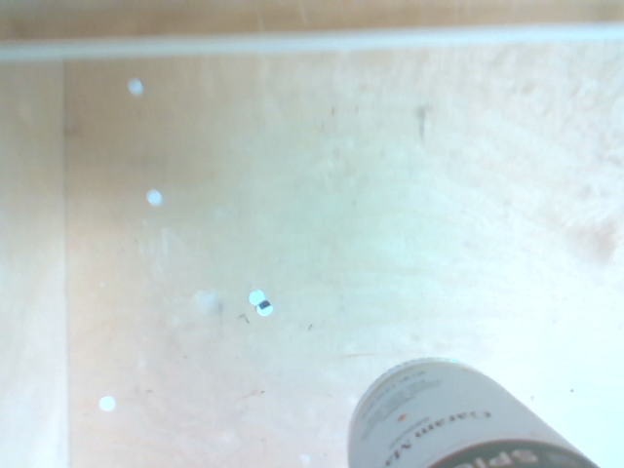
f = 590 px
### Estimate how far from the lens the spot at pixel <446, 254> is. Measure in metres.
Approximately 0.340 m.

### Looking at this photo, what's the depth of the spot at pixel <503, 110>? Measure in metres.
0.339 m from the camera.

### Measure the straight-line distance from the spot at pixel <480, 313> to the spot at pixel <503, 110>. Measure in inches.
It comes to 4.6 in.

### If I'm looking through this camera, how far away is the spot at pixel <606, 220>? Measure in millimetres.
338 mm from the camera.

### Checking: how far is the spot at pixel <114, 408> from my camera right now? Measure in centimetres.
I'd say 34.2 cm.

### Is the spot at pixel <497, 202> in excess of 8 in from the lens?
yep

